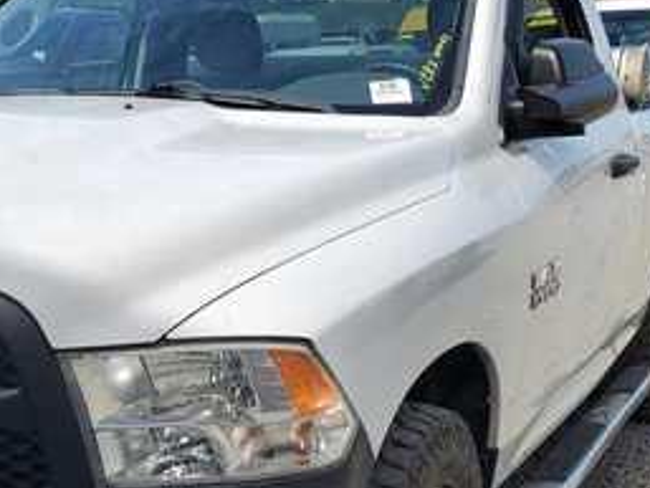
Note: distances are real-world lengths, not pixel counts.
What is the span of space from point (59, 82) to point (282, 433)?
70.2 inches

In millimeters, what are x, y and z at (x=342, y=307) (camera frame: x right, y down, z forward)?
(30, 113, 2436)

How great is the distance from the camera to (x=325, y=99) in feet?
11.2

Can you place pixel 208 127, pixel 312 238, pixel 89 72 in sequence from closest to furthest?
pixel 312 238, pixel 208 127, pixel 89 72

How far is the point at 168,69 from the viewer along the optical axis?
3.63 meters

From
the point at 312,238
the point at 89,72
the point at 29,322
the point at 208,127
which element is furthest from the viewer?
the point at 89,72

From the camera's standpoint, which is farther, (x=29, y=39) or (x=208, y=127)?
(x=29, y=39)

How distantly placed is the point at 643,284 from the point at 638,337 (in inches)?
19.3

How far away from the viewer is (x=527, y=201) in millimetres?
3427

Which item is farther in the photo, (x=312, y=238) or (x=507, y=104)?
(x=507, y=104)

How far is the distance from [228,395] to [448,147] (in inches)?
45.7

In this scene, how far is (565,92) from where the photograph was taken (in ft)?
11.5

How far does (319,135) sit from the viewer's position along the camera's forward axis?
10.3 ft

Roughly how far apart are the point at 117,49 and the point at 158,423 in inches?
71.2

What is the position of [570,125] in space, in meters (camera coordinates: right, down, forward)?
(0.61, -0.30, 3.54)

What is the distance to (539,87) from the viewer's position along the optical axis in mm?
3549

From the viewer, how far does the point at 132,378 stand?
220 cm

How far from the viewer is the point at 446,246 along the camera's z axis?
288cm

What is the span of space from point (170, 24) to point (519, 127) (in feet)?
3.28

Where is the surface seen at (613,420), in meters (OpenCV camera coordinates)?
(0.91, 0.57, 4.43)

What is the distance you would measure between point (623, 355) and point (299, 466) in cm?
321

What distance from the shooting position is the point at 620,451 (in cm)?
541
